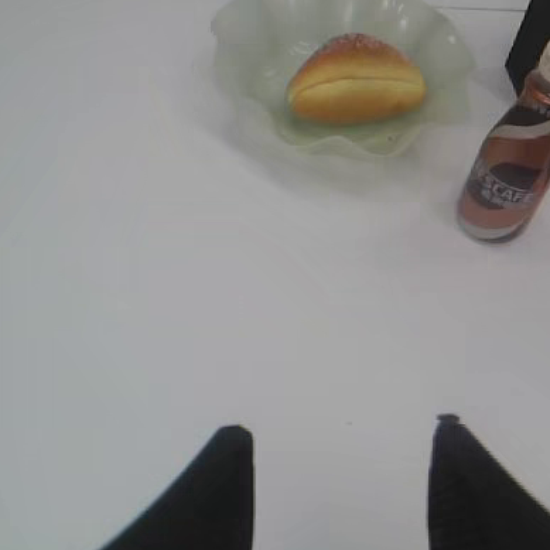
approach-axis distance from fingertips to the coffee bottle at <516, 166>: 366 mm
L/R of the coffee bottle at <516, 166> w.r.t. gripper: right
